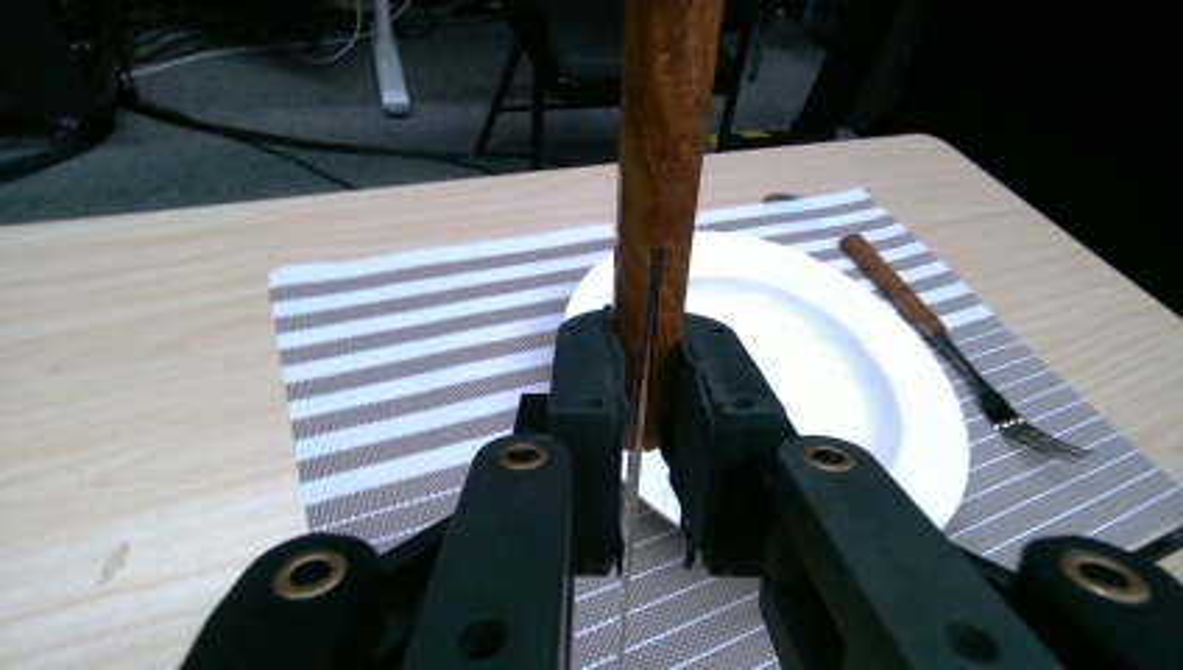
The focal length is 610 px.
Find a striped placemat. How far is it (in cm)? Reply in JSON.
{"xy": [417, 328], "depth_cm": 33.3}
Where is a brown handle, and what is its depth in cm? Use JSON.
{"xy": [676, 135], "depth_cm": 7.9}
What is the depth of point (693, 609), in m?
0.256
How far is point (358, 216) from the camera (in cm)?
38.6
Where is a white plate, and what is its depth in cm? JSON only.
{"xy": [844, 358], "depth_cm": 34.6}
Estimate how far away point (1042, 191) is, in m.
0.987
